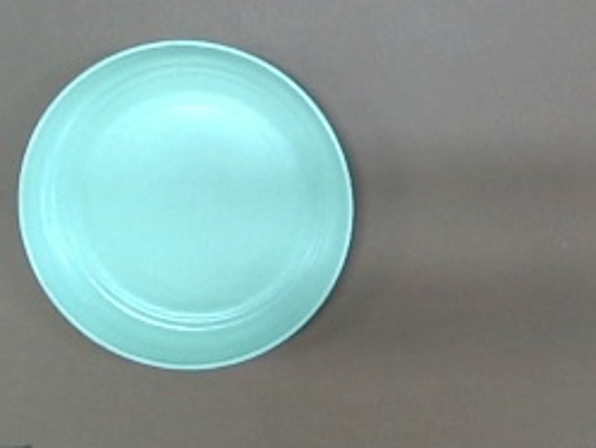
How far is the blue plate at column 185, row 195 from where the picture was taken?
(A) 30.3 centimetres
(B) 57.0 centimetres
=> B
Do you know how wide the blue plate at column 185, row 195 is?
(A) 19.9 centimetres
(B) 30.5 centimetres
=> A
